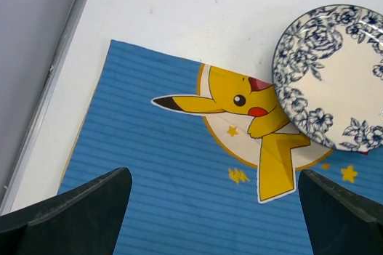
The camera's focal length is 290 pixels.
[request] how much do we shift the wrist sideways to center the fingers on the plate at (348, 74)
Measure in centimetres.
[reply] Right 17.8 cm.
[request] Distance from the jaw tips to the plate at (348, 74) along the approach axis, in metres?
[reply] About 0.244 m.
